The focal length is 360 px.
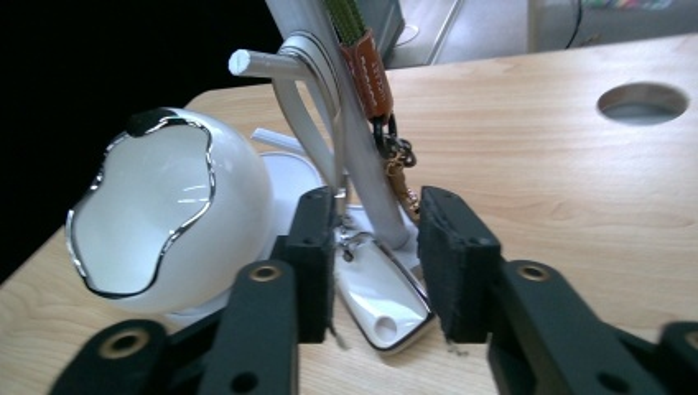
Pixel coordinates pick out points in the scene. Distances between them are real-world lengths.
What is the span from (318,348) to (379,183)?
0.104 meters

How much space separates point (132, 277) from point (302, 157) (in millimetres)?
160

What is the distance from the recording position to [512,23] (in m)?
1.648

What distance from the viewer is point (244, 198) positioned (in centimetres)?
20.8

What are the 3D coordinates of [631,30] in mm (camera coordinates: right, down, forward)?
(1033, -609, 1297)

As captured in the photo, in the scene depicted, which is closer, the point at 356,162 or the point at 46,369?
the point at 356,162

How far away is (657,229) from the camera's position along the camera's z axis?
0.617 feet

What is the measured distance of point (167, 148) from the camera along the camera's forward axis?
0.253 m

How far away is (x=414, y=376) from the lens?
0.181m

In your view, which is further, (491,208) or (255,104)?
(255,104)

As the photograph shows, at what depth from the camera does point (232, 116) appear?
0.463 m

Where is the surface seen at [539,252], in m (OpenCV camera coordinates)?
(0.108, 0.032, 0.202)

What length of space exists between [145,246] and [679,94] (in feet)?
1.298

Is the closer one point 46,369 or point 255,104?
point 46,369

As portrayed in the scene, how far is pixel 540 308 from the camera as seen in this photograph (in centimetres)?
6.2

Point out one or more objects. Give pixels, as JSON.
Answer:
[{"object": "brass chain", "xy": [397, 165]}]

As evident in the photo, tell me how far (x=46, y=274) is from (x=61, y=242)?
46 mm

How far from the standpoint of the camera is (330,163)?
16.2cm
